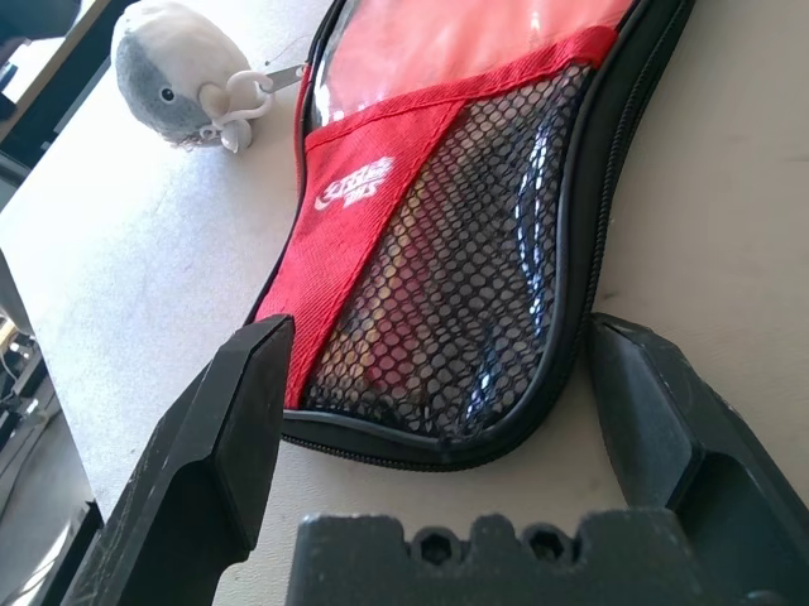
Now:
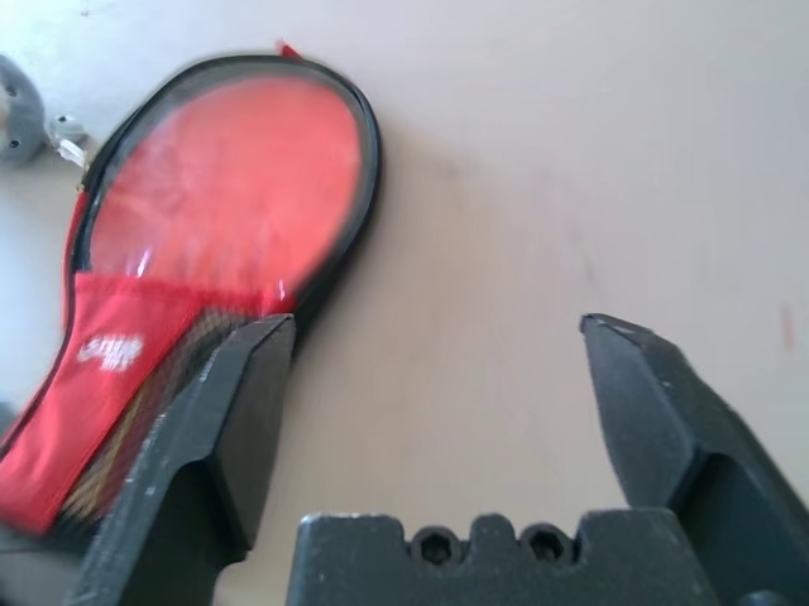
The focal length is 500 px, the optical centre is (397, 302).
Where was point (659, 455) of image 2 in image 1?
on the gripper
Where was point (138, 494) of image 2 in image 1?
on the gripper
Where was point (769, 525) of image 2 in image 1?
on the gripper
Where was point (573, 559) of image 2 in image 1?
on the gripper
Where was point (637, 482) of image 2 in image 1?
on the gripper
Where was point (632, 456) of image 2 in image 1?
on the gripper
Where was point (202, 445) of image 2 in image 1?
on the gripper
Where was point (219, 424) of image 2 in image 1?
on the gripper
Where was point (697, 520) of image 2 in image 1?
on the gripper
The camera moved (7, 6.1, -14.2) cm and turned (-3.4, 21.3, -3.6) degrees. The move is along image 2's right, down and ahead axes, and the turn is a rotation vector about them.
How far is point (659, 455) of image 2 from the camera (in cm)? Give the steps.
In image 1: it moves with the camera, so can't triangulate
Depth by eye ~ 8.5 cm
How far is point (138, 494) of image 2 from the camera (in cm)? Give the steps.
In image 1: it moves with the camera, so can't triangulate
Depth by eye ~ 6.9 cm
